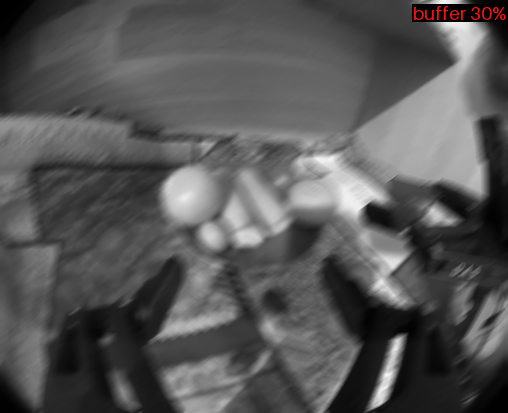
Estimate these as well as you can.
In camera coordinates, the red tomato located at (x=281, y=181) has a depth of 26 centimetres.
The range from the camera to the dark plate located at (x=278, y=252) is 21 centimetres.
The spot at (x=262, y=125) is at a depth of 37 centimetres.
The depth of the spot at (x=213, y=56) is 24 centimetres.
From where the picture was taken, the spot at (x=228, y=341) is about 14 centimetres away.
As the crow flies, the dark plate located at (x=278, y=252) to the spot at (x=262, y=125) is 26 centimetres.
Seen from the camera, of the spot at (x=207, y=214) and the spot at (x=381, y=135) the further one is the spot at (x=381, y=135).
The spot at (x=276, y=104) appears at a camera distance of 34 centimetres.
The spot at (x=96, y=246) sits 18 centimetres from the camera.
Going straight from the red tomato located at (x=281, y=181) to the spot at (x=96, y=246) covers 25 centimetres.
